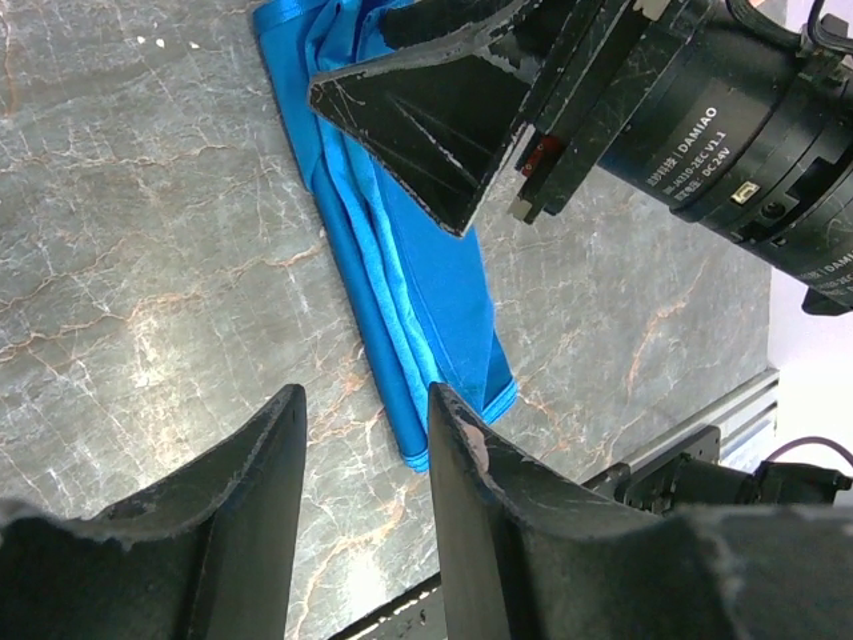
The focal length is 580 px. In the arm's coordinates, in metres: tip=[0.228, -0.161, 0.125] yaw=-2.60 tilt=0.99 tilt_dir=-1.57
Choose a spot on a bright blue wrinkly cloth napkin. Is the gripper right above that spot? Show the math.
Bright blue wrinkly cloth napkin: pixel (411, 270)
Going straight down, the gripper lands at: (192, 348)
Offset right in the picture: about 0.108 m
Offset up in the picture: about 0.033 m
Picture right, in the arm's axes = (cos(yaw), sin(yaw)) = (cos(-2.60), sin(-2.60)) = (-0.857, -0.516)
Picture up, in the arm's axes = (-sin(yaw), cos(yaw)) = (0.516, -0.857)
Move = offset right * picture right + offset up * picture up = 0.108 * (-0.857, -0.516) + 0.033 * (0.516, -0.857) = (-0.076, -0.084) m
Target = tip + move = (0.228, -0.161) + (-0.076, -0.084) = (0.152, -0.245) m
Length of the move = sqrt((-0.076)^2 + (-0.084)^2) = 0.113 m
Lined up (within 0.02 m)? 0.113 >= 0.02, so no
